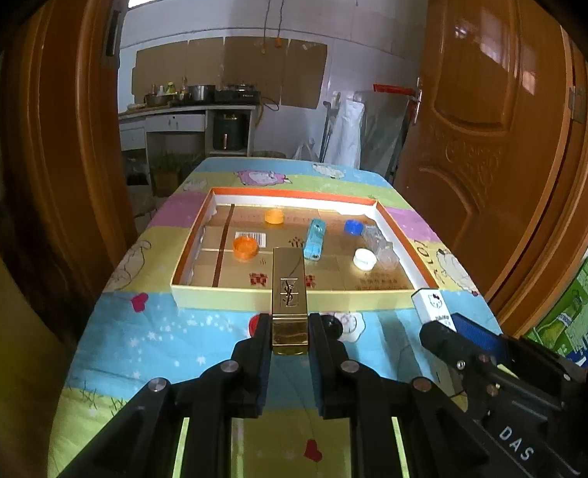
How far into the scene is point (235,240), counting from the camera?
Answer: 28.7 cm.
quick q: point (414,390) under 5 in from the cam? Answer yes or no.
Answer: Yes.
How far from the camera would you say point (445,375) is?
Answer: 17.7 cm.
